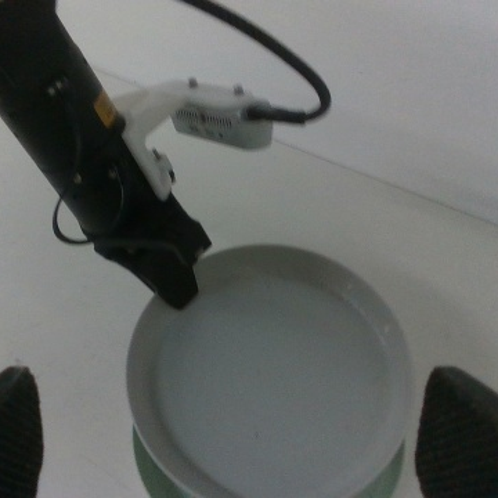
[INFO] tool tip to the grey bowl at (273, 367) along axis: 25.2 cm
[INFO] hand lateral shift for the grey bowl at (273, 367): Right 4.2 cm
